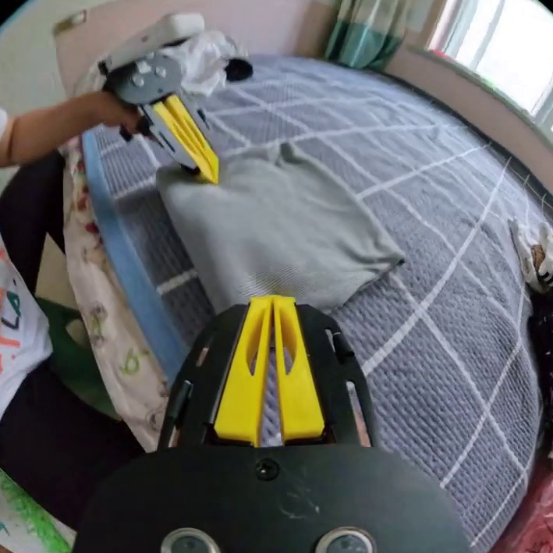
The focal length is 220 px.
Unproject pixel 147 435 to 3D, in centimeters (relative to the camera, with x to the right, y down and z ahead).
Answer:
(-13.0, 15.1, 15.5)

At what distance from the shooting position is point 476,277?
281 millimetres

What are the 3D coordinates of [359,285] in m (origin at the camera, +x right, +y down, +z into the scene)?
(0.092, 0.008, 0.232)

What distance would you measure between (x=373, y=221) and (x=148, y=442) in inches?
14.64

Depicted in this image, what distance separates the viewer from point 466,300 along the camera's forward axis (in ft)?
0.837

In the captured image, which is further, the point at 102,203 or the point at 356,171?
the point at 356,171

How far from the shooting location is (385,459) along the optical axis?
39mm

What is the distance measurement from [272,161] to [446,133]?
39.28 inches

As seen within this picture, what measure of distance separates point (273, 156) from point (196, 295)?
263 mm

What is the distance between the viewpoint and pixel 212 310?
0.680 ft

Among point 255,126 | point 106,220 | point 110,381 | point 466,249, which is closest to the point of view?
point 110,381

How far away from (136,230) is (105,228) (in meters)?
0.054

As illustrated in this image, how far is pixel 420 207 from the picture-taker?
0.346 metres

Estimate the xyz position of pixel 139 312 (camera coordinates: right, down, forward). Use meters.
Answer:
(-0.144, 0.034, 0.201)

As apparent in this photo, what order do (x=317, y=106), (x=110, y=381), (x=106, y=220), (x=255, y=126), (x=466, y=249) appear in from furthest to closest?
1. (x=317, y=106)
2. (x=255, y=126)
3. (x=466, y=249)
4. (x=106, y=220)
5. (x=110, y=381)

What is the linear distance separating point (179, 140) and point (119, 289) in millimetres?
187

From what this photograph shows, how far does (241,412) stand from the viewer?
6.0 centimetres

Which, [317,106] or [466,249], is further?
[317,106]

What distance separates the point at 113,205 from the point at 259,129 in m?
0.319

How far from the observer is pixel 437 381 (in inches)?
7.60

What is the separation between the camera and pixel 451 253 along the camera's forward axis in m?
0.298

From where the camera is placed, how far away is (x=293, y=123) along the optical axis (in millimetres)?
441
